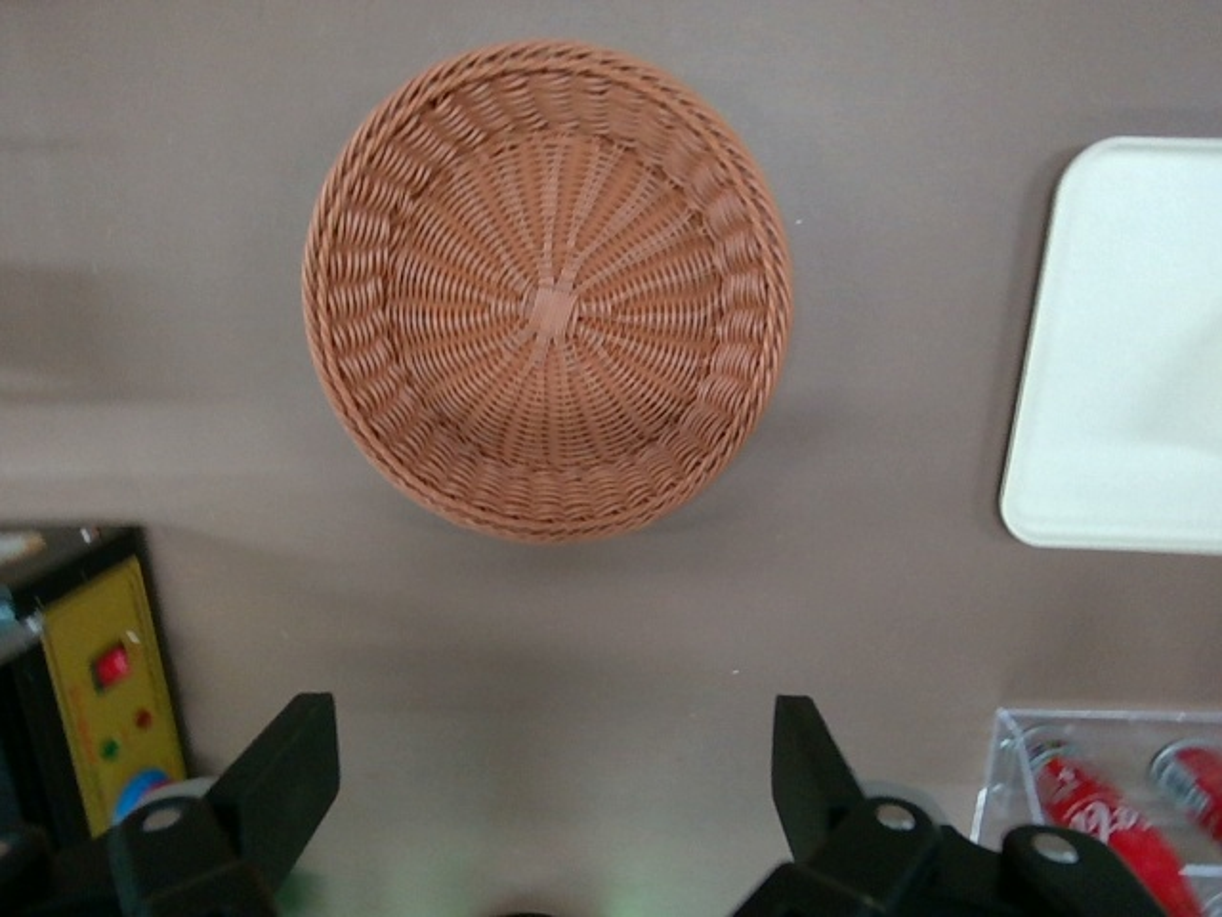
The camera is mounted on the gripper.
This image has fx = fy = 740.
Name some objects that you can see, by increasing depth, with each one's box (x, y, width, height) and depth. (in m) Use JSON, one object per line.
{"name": "brown wicker basket", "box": [304, 42, 486, 499], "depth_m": 0.483}
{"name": "black yellow control box", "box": [0, 525, 185, 319], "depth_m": 0.492}
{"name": "white plastic tray", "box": [1001, 138, 221, 416], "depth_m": 0.500}
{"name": "red soda can", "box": [1023, 728, 182, 189], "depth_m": 0.506}
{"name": "clear plastic container", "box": [972, 709, 250, 208], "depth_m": 0.563}

